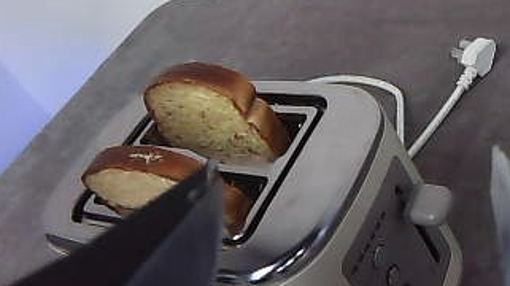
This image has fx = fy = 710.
If a curtain were drawn across the photo starting from the left edge, would the toaster at (337, 277) be hidden before the centre is? Answer: no
If a robot that mixes up left and right were told to grab the one on the left in this view, which of the bread at (207, 108) or the toaster at (337, 277) would it grab? Answer: the toaster
From the camera's perspective, should a hand pushing the bread at (207, 108) sideways away from the gripper start on its left or right side? Answer: right
